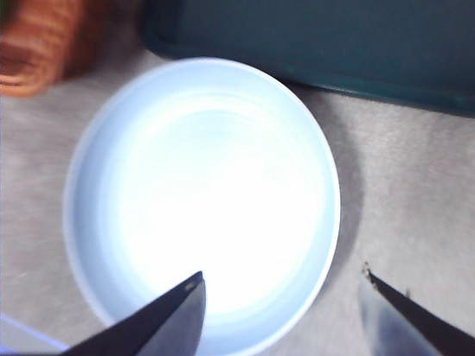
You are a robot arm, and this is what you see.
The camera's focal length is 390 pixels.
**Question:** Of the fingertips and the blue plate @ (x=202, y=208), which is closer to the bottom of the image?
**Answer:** the fingertips

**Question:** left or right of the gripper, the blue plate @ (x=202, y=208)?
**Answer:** left

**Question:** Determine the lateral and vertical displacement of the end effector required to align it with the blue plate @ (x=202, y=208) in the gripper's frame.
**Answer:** 0.059 metres to the left, 0.032 metres down

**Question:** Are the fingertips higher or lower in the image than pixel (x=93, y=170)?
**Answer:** lower

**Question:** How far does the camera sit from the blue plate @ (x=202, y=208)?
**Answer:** 0.283 metres

